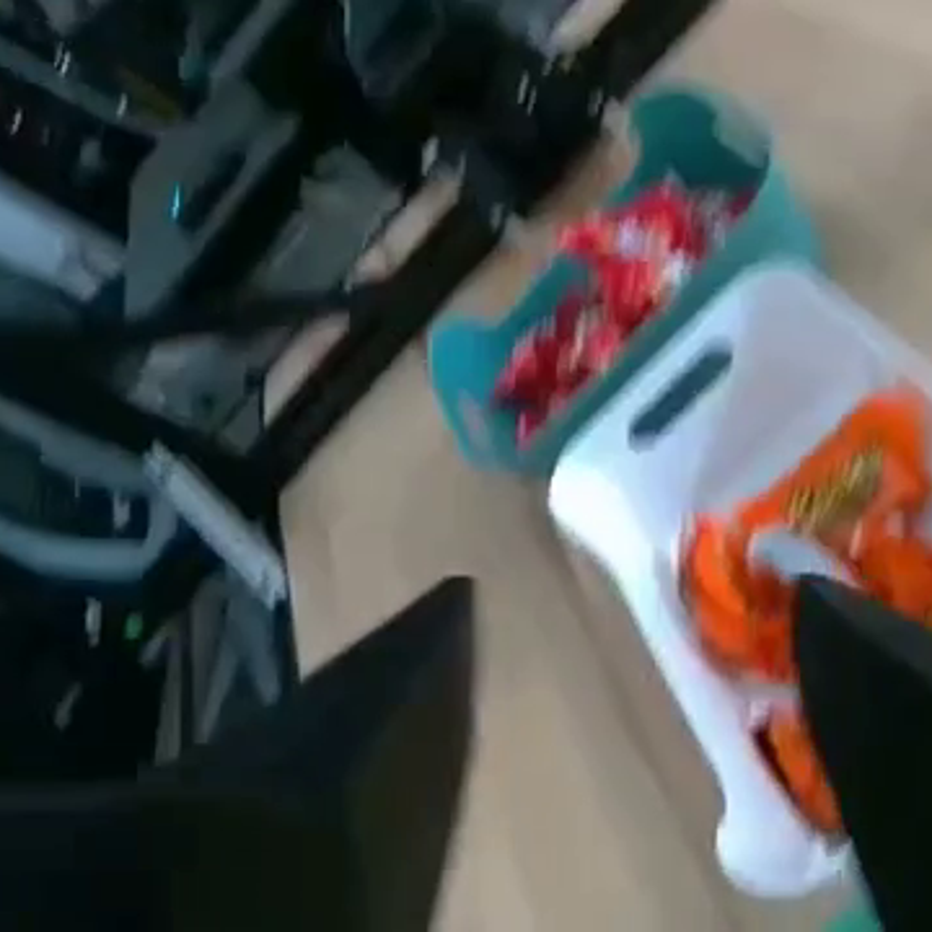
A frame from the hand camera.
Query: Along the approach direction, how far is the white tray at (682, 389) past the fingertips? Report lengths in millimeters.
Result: Estimated 252 millimeters.
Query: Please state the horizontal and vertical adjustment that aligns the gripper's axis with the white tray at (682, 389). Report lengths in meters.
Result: Go 0.037 meters right and 0.039 meters down.
